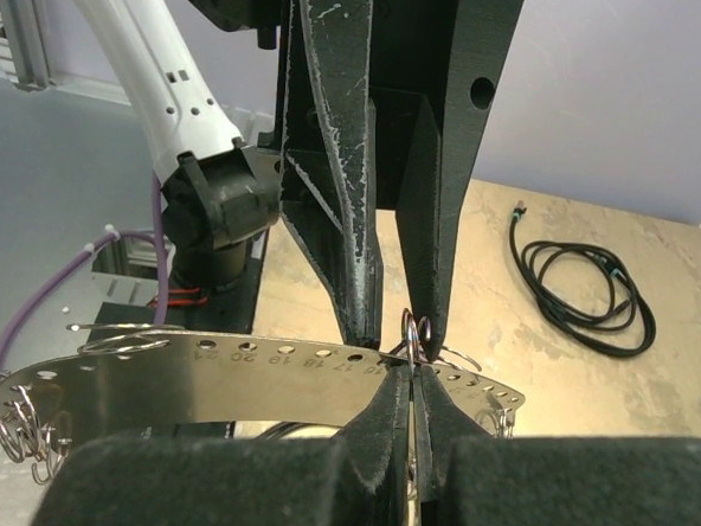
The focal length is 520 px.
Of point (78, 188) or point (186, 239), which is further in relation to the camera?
point (78, 188)

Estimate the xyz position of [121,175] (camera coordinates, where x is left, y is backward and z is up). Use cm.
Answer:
(25.0, -60.5, 9.6)

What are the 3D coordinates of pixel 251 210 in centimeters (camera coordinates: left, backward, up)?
(7.9, -43.6, 4.3)

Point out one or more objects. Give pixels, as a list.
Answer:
- small split ring (415, 329)

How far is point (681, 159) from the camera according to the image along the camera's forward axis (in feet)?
2.48

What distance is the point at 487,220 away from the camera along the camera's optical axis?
698 millimetres

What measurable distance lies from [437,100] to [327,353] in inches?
3.16

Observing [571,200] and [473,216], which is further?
[571,200]

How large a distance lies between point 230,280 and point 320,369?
0.38 metres

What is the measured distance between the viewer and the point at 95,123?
0.65 m

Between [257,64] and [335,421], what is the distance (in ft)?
2.03

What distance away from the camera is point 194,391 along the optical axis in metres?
0.14

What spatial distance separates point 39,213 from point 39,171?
6.4cm

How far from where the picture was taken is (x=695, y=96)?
0.68 metres

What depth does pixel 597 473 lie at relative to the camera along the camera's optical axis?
3.1 cm

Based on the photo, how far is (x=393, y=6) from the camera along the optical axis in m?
0.15

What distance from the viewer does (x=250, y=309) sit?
51.9cm

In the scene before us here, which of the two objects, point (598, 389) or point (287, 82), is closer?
point (287, 82)
